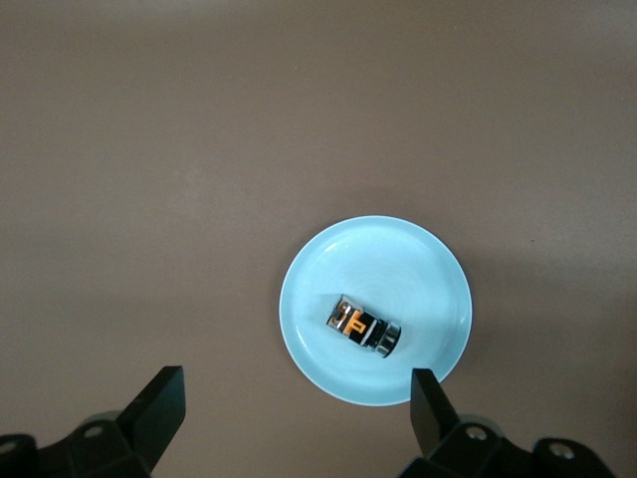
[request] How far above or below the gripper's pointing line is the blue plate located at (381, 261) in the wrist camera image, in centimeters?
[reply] up by 2.5cm
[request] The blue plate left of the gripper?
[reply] no
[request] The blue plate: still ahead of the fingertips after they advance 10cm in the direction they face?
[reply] yes
